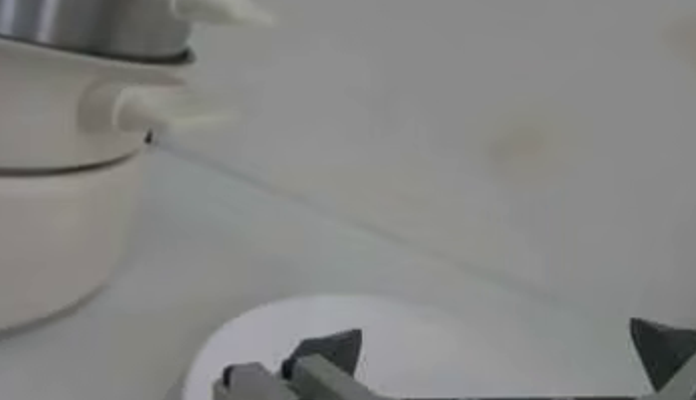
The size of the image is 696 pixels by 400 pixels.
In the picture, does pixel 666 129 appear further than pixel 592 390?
Yes

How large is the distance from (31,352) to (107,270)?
72 millimetres

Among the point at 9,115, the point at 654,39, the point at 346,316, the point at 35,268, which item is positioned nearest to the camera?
the point at 9,115

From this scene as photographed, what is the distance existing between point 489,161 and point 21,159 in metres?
0.47

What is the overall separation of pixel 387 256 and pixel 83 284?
1.031ft

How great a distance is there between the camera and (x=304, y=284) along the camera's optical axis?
1.733 ft

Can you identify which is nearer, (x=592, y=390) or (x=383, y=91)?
(x=592, y=390)

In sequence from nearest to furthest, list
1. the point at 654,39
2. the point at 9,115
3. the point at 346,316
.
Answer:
1. the point at 9,115
2. the point at 346,316
3. the point at 654,39

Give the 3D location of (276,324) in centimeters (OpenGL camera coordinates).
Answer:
(-4.0, -7.4, -40.8)

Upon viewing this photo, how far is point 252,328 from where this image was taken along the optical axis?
394mm

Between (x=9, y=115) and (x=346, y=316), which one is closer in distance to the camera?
(x=9, y=115)

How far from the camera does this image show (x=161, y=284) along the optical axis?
460mm

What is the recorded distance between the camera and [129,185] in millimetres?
398

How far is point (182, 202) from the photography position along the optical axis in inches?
24.07

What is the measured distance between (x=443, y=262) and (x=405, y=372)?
0.28m

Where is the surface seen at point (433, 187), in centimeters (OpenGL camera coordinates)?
(9.2, 1.3, -69.7)

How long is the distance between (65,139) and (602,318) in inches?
22.00

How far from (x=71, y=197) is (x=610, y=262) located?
0.54m

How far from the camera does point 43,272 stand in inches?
13.91

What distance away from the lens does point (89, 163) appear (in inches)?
13.76

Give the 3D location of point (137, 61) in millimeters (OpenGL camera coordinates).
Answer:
(-96, 65, -330)

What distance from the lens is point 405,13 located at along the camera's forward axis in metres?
0.68

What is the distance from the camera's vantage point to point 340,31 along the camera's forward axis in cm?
69.2
